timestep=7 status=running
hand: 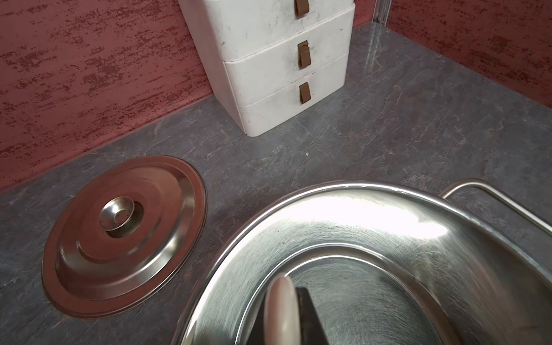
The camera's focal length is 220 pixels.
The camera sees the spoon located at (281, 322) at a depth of 7.0 centimetres.
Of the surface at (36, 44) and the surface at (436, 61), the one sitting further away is the surface at (436, 61).
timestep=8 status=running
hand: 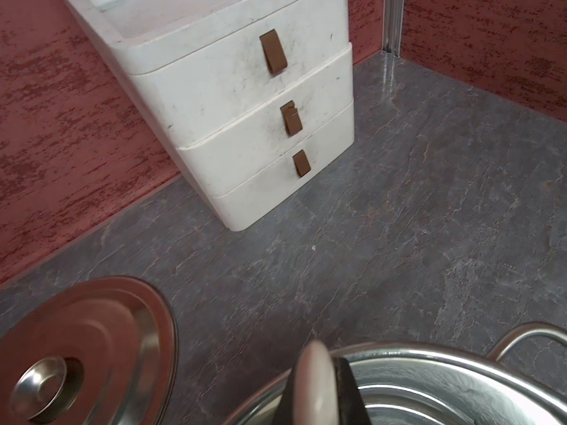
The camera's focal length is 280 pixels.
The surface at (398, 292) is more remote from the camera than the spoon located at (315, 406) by 25.6 centimetres.
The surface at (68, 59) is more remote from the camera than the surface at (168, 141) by 6.3 centimetres.
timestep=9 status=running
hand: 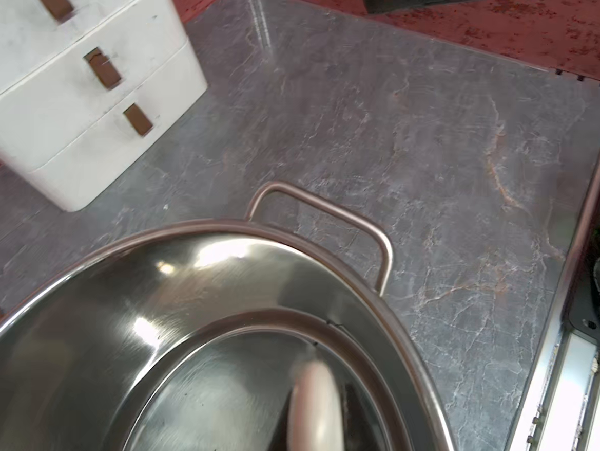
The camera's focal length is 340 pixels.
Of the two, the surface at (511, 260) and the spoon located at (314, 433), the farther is the surface at (511, 260).
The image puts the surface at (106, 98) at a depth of 43.2 centimetres.
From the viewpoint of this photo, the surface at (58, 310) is 22.4 centimetres away.
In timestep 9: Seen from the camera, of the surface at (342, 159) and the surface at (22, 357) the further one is the surface at (342, 159).
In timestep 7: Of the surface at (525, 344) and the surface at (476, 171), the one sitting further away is the surface at (476, 171).
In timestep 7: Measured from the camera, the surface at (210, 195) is 40.3 centimetres away.
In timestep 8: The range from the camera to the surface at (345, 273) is 35.6 centimetres.
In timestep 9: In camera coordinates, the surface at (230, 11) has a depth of 66.7 centimetres.
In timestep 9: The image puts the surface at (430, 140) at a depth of 44.0 centimetres.
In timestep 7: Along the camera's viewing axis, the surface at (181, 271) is 33.7 centimetres out.
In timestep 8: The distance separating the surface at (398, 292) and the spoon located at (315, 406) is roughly 29.2 centimetres.
